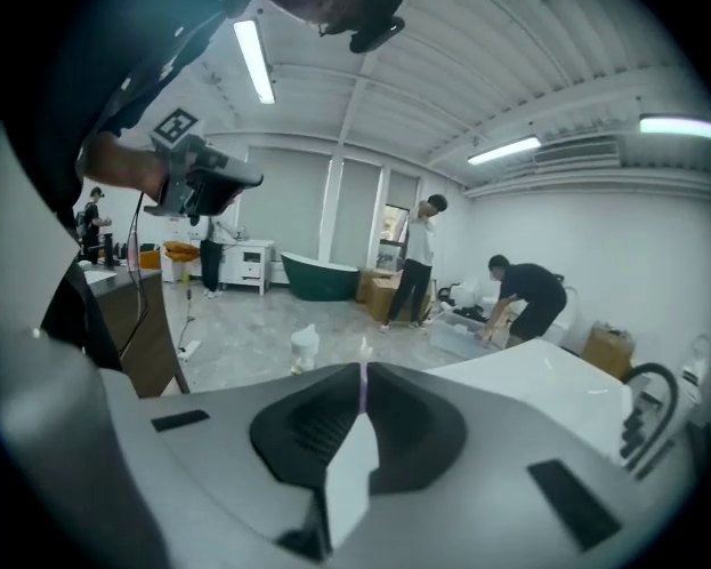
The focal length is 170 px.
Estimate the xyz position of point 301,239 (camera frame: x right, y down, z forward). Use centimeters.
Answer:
(-102.6, -86.1, 314.0)

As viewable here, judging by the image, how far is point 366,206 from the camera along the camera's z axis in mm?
3255

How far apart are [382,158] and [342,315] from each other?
3.137 meters

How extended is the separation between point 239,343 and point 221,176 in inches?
66.34

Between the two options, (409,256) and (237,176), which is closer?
(237,176)

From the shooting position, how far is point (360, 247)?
3.426m

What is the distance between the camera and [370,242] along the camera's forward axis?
133.95 inches

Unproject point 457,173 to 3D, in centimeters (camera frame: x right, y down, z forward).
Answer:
(226.8, -247.8, 309.3)

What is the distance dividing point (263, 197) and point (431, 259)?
3.096 m

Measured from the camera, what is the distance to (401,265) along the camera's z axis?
304.3cm

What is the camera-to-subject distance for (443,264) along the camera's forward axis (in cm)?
376.4

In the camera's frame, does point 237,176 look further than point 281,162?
No

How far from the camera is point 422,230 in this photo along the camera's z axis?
173.0 cm

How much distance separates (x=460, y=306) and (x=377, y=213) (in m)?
2.579

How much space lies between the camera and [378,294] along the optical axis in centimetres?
225.8

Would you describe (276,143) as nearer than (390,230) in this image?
Yes

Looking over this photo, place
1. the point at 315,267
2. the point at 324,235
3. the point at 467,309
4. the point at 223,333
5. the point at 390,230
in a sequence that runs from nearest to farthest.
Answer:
1. the point at 223,333
2. the point at 467,309
3. the point at 315,267
4. the point at 324,235
5. the point at 390,230

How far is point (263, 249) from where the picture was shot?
2431 mm

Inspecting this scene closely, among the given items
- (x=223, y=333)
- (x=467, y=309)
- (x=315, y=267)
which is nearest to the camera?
(x=223, y=333)

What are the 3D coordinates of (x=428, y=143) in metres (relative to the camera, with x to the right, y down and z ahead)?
(1.326, -2.556, 2.444)

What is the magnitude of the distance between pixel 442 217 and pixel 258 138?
417.2 centimetres

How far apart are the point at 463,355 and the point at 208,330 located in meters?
2.776

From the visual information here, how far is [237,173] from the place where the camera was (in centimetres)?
21.2
